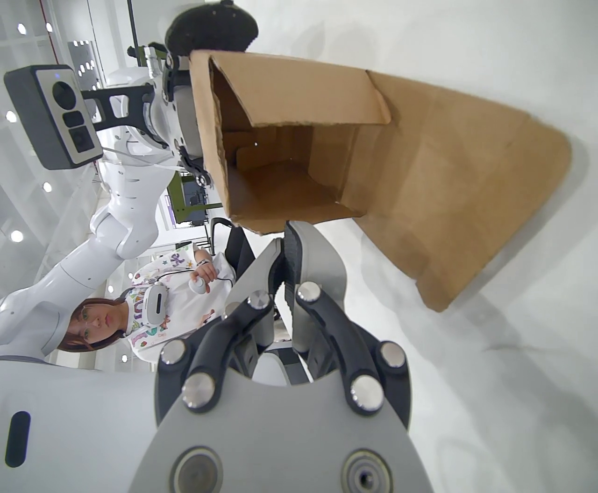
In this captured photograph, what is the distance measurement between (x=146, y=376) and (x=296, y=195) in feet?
1.608

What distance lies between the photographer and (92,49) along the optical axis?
14.222 ft

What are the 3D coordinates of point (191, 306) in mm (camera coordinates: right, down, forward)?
(-391, 267, 838)

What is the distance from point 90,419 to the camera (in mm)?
305

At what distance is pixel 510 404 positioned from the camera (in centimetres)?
7.7

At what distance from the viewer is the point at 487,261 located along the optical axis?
0.252 ft

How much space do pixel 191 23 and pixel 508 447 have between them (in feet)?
0.824

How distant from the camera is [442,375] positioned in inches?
4.21

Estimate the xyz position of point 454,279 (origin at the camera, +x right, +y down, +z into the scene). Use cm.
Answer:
(6.8, 1.9, 9.1)

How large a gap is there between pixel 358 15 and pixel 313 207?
0.345 feet

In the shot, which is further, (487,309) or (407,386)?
(487,309)

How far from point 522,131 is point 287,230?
0.092 meters

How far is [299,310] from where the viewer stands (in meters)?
0.082

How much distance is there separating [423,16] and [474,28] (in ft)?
0.079

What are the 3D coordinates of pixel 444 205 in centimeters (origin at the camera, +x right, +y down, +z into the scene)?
(6.1, -1.3, 8.9)

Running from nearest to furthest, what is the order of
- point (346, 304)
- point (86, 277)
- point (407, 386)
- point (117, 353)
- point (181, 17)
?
point (407, 386) → point (181, 17) → point (346, 304) → point (86, 277) → point (117, 353)

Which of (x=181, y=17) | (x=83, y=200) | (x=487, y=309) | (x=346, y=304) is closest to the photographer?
(x=487, y=309)

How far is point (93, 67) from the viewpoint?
15.005 ft

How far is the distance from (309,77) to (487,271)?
10.5cm

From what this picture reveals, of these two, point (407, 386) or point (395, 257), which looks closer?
point (407, 386)

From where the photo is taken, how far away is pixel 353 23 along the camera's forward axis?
0.111 meters

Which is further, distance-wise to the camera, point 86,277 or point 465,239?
point 86,277

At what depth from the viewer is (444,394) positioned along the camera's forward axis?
0.107 meters
